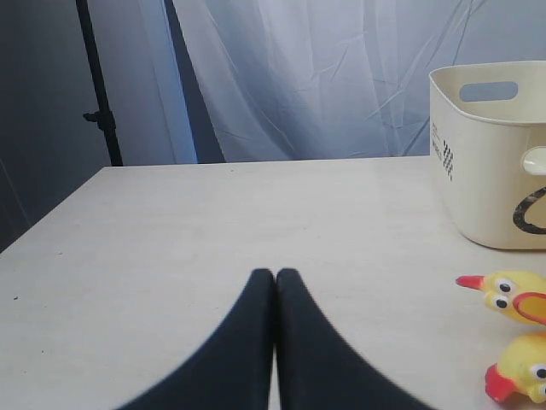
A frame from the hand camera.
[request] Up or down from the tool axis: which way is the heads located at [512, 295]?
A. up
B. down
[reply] B. down
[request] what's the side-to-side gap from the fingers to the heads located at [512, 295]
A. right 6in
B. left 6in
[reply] A. right 6in
